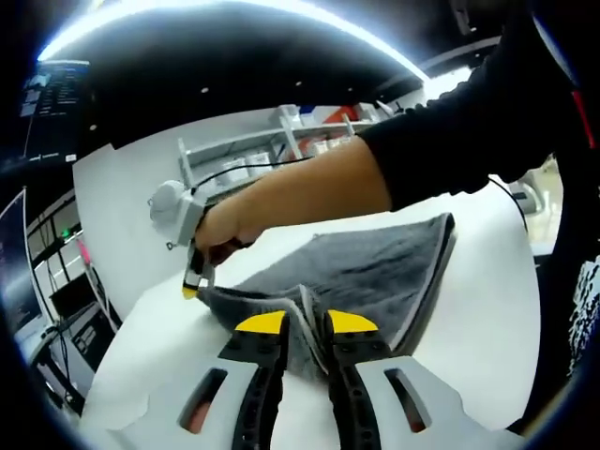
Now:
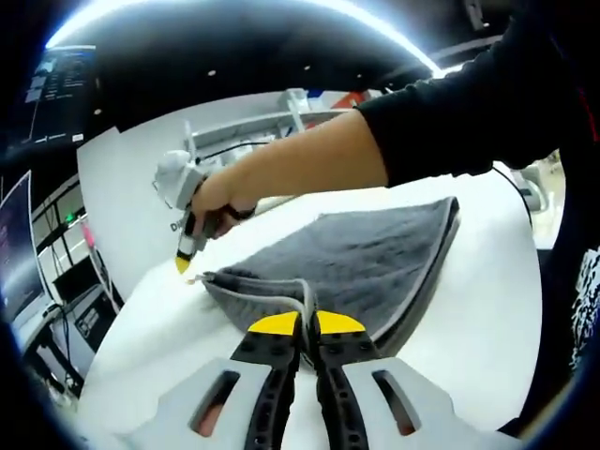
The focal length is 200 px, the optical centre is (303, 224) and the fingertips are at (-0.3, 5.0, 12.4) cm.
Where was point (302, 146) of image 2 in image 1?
[306, 175]
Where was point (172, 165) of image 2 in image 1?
[168, 200]
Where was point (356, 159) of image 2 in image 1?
[360, 186]
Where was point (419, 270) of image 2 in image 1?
[414, 296]
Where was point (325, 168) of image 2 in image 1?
[330, 196]
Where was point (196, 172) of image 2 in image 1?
[195, 205]
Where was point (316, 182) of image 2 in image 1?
[321, 210]
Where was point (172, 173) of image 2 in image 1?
[168, 210]
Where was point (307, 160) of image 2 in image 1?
[312, 189]
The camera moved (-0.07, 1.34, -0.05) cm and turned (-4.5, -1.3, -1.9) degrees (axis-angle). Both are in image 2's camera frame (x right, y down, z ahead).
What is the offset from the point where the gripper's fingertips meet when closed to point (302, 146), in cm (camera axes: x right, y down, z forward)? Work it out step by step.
Same point in image 1: (306, 175)
Lens distortion: too large to triangulate
Depth by eye ≈ 19.5 cm
Right of the camera ≈ -0.1 cm
Down from the camera ≈ -8.0 cm
From the fingertips = (right, down, depth) − fingertips = (-0.1, -8.0, 19.5) − (-0.3, 5.0, 12.4) = (0.2, -13.0, 7.1) cm
If I closed now, would that point be between the fingertips? no
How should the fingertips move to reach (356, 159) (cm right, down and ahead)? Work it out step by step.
Same point in image 1: (360, 186)
Lens distortion: too large to triangulate
Depth by eye ≈ 18.3 cm
Right of the camera ≈ 5.2 cm
Down from the camera ≈ -6.3 cm
From the fingertips = (right, down, depth) − fingertips = (5.2, -6.3, 18.3) − (-0.3, 5.0, 12.4) = (5.5, -11.3, 5.9) cm
If I closed now, would that point be between the fingertips? no
